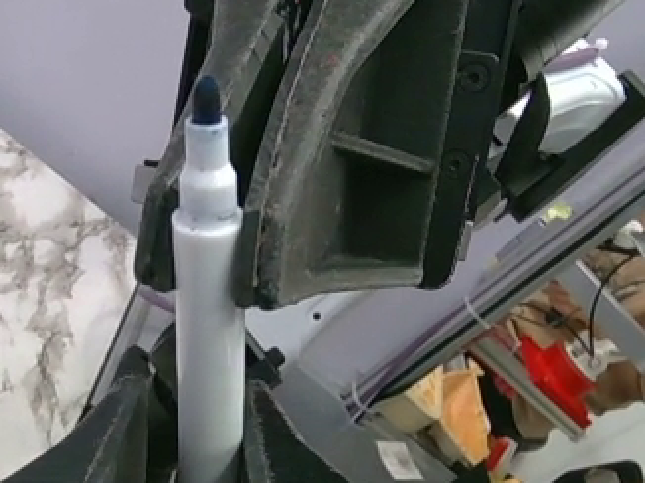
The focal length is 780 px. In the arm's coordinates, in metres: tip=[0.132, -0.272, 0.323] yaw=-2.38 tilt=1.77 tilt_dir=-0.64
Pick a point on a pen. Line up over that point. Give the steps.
Pen: pixel (210, 337)
Spot straight below the gripper: (193, 397)
Gap right in the picture ~ -0.021 m (as if seen from straight overhead; perspective puts the point's pixel right of the landing spot)
Gap up in the picture ~ -0.032 m (as if seen from straight overhead; perspective puts the point's pixel above the landing spot)
Picture right, in the arm's axes = (cos(yaw), sin(yaw)) = (cos(-2.38), sin(-2.38)) = (-0.724, -0.690)
Picture up, in the arm's axes = (-sin(yaw), cos(yaw)) = (0.690, -0.724)
Move = gap right * picture right + gap up * picture up = -0.021 * (-0.724, -0.690) + (-0.032) * (0.690, -0.724) = (-0.007, 0.038) m
Target = tip + move = (0.132, -0.272) + (-0.007, 0.038) = (0.125, -0.234) m
Length of the move = sqrt((-0.007)**2 + 0.038**2) = 0.039 m
Already lined up (within 0.02 m)? 0.039 >= 0.02, so no
